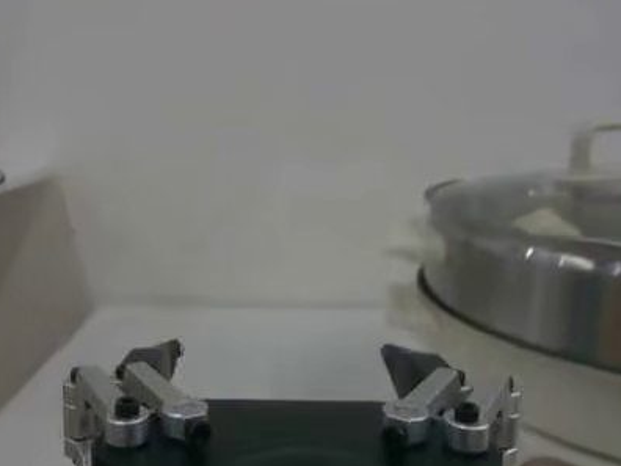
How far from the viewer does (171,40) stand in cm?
67.7

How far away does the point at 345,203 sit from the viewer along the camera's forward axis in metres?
0.732

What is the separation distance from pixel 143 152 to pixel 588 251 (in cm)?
57.8

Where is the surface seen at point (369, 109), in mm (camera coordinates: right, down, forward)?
(78, -168, 705)

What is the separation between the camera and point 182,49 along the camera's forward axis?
2.231 ft

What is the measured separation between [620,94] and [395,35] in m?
0.294

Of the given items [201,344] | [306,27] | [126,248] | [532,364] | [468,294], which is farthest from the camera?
[126,248]

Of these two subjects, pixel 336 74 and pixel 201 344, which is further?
pixel 336 74

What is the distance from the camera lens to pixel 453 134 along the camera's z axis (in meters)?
0.715

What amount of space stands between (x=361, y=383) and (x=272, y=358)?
0.111m

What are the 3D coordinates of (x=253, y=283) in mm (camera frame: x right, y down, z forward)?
(-85, 73, 753)

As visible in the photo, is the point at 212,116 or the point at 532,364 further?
the point at 212,116

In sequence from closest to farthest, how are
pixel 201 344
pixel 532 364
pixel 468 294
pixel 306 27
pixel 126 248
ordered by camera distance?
pixel 532 364 < pixel 468 294 < pixel 201 344 < pixel 306 27 < pixel 126 248

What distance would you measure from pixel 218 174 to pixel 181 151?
0.204 feet

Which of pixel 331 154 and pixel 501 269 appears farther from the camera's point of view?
pixel 331 154

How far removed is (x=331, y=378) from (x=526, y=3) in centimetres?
52.7

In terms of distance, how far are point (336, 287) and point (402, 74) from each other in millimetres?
308

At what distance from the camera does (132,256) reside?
740 millimetres

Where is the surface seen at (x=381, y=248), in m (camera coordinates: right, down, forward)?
(0.099, 0.022, 0.747)

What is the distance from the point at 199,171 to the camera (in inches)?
28.21

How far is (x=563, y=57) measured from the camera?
27.26 inches

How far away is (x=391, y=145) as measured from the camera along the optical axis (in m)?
0.716

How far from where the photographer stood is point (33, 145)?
27.55 inches
